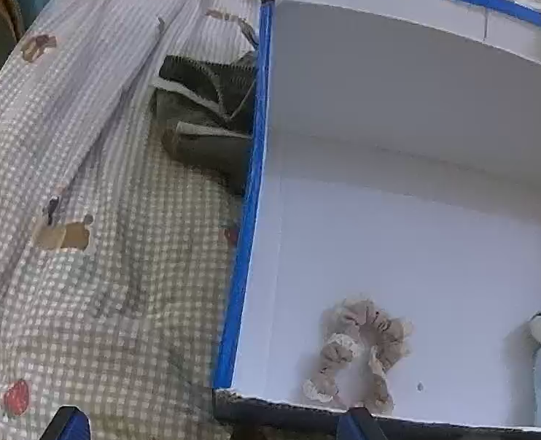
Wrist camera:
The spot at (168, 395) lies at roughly 24 centimetres from the camera.
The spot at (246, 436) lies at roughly 23 centimetres from the camera.
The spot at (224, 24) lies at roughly 59 centimetres from the camera.
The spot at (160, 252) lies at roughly 32 centimetres from the camera.
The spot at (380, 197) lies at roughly 34 centimetres from the camera.
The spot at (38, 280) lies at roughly 28 centimetres from the camera.
